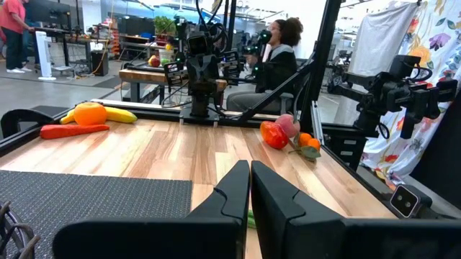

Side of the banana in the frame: left.
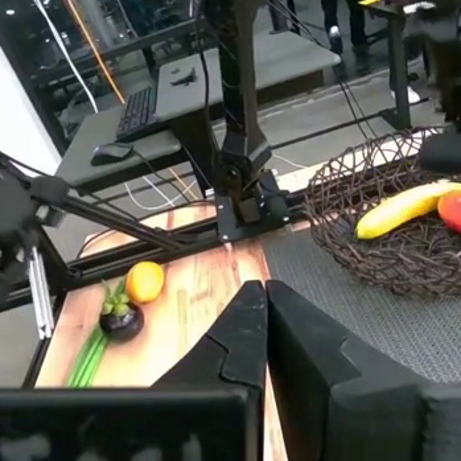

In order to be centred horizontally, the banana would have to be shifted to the left.
